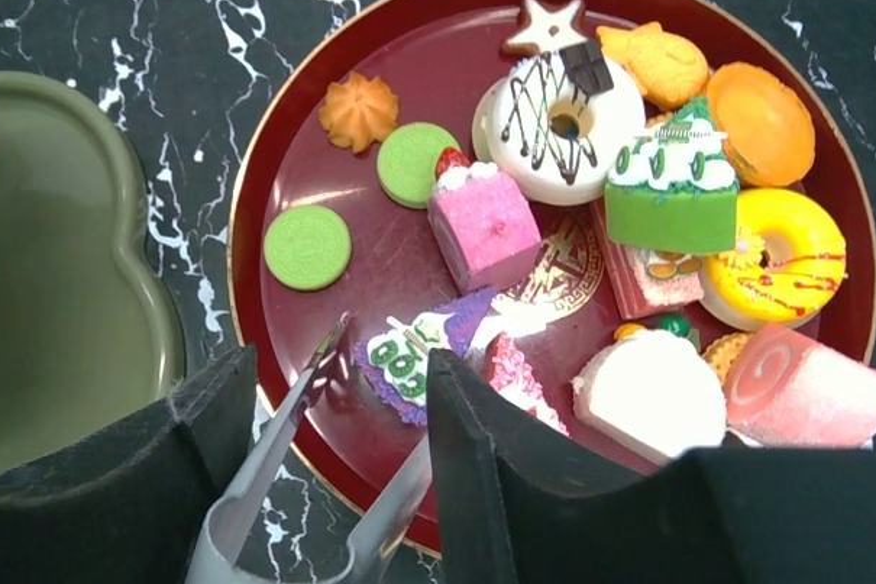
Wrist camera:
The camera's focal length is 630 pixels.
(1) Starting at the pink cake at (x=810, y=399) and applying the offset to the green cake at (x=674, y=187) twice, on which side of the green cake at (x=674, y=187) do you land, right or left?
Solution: left
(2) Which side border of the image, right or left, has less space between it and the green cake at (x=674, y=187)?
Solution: right
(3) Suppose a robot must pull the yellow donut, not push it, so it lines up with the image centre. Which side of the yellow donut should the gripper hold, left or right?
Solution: left
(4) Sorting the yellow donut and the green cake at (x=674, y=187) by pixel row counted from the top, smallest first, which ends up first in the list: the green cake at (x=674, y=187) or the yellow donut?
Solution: the green cake
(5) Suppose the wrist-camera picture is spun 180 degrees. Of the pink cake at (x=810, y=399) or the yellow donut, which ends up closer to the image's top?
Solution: the pink cake
